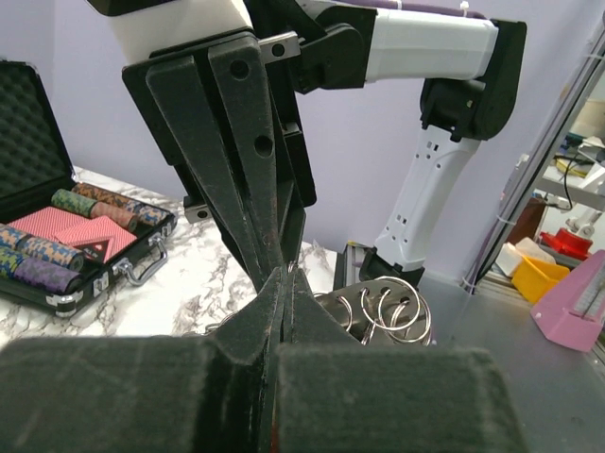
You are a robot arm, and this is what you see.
<question>Depth estimate for the point at (163, 110), please.
[A] 5.9 inches
[B] 8.9 inches
[C] 4.0 inches</question>
<answer>A</answer>
<question>Of the two, the point at (543, 215) and the point at (131, 297), which one is farther back?
[A] the point at (131, 297)
[B] the point at (543, 215)</question>
<answer>B</answer>
<question>From the camera, how far is the point at (420, 211)?
[A] 39.2 inches
[B] 19.1 inches</question>
<answer>B</answer>
<question>I'm checking: the point at (141, 65) further than 10 inches from the camera?
[A] No
[B] Yes</question>
<answer>A</answer>
<question>What distance separates the point at (366, 82) from the camera?
[A] 12.1 inches
[B] 31.0 inches
[C] 49.6 inches
[D] 19.4 inches</question>
<answer>A</answer>
<question>Report the point-to-point distance between the point at (163, 110) and the point at (522, 282).
[A] 10.6 inches
[B] 39.9 inches
[C] 20.5 inches
[D] 77.4 inches</question>
<answer>B</answer>
